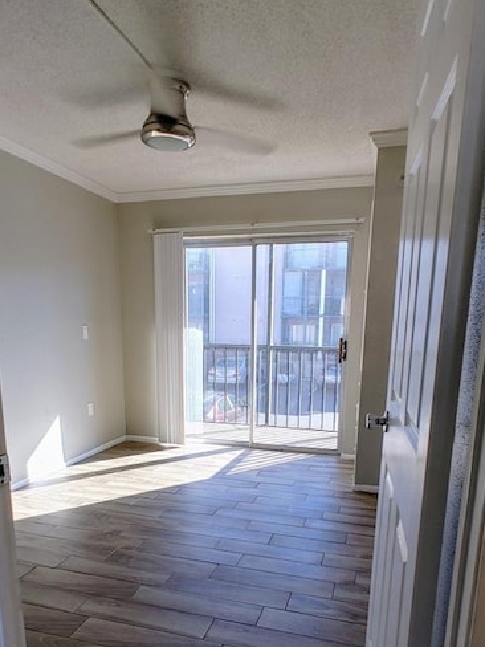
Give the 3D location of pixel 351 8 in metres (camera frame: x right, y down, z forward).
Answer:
(0.40, -1.09, 1.88)

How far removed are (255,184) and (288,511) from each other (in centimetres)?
279

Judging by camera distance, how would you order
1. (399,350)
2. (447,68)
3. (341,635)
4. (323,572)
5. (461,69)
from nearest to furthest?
(461,69) → (447,68) → (399,350) → (341,635) → (323,572)

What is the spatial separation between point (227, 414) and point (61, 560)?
3238mm

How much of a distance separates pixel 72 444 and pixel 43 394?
59 centimetres

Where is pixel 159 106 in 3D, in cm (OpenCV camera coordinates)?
(-40, -99, 237)

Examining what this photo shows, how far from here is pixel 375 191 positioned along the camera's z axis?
10.4 feet

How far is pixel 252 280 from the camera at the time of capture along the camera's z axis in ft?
13.9

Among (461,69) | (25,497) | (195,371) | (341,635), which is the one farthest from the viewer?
(195,371)

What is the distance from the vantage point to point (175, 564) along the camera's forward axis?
210 cm

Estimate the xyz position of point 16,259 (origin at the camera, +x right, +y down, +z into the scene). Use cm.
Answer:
(-158, -39, 321)

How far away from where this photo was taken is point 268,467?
3680 millimetres

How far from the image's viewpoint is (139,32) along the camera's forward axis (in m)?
2.02

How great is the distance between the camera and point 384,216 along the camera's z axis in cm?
319

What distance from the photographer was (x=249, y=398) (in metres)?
4.28

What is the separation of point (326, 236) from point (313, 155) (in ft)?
2.58

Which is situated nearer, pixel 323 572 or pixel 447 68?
pixel 447 68

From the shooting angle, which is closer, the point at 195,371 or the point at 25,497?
the point at 25,497

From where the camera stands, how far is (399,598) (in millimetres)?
839

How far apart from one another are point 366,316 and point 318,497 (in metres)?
1.37

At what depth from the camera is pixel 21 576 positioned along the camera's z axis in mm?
1966

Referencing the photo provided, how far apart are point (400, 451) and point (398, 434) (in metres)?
0.08

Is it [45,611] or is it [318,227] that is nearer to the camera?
[45,611]
